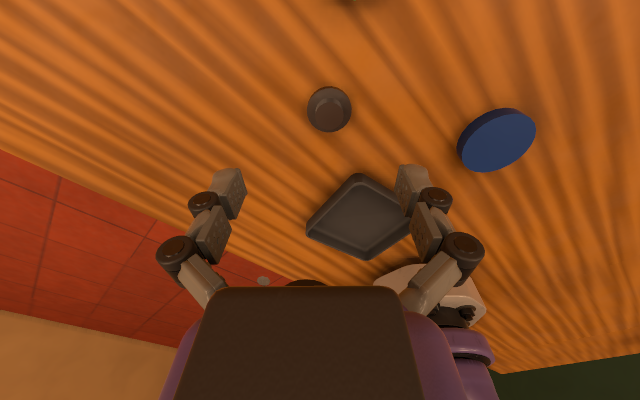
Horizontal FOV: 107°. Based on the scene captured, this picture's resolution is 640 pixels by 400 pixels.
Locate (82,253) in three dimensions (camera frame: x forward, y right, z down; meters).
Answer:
(1.712, -1.708, 0.385)

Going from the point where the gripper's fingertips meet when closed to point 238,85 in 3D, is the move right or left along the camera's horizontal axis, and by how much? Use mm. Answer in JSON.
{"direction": "left", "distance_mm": 62}

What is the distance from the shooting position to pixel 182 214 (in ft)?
0.927

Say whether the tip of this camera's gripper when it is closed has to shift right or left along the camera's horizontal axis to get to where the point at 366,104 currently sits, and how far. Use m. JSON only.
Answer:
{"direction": "right", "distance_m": 0.038}

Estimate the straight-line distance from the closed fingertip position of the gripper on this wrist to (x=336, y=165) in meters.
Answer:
0.106

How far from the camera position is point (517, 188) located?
0.249 m

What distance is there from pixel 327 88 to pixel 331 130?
34 millimetres

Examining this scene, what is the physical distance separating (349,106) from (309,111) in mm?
32

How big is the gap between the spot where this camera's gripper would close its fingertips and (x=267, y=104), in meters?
0.100

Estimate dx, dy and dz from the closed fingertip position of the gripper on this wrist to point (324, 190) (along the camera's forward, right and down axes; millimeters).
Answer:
(125, 5, 2)

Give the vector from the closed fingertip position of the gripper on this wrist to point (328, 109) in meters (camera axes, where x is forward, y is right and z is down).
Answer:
(0.051, 0.007, -0.057)

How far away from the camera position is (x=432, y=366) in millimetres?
48

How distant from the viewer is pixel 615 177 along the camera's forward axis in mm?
238

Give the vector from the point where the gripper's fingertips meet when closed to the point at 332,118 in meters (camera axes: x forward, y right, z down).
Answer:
(0.056, 0.010, -0.052)

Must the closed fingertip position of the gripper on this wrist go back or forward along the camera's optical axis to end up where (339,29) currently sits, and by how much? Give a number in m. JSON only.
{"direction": "forward", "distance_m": 0.029}

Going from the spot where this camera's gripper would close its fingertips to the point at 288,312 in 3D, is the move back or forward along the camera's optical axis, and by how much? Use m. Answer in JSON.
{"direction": "back", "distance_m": 0.094}

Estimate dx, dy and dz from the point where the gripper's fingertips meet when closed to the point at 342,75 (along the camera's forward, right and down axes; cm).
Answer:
(4.8, 1.7, -8.1)

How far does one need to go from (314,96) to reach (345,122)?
0.108 ft

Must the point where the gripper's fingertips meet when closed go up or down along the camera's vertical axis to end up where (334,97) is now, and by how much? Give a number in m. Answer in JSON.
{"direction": "up", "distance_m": 0.067}

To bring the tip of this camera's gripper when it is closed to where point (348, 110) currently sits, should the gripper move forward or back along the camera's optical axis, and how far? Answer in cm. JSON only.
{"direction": "forward", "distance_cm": 6.0}
